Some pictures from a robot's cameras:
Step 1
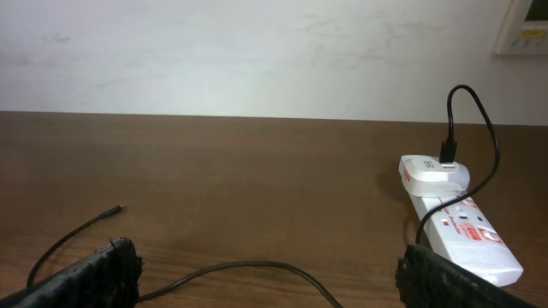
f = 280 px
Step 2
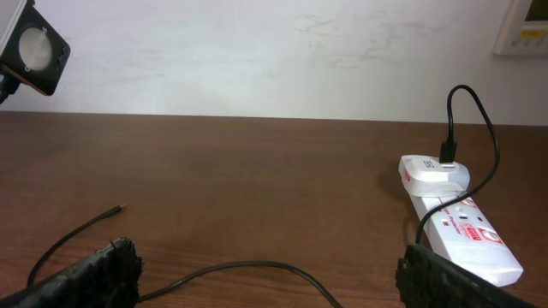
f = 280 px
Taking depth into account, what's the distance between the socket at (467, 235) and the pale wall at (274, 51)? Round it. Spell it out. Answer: forty-five centimetres
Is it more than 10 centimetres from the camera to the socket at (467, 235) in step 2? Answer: yes
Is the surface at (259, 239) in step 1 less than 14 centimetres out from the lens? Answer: no
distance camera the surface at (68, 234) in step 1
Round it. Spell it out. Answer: thirty-three centimetres
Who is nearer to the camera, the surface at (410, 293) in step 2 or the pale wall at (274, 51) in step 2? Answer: the surface at (410, 293) in step 2
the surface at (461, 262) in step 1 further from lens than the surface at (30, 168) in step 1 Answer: no
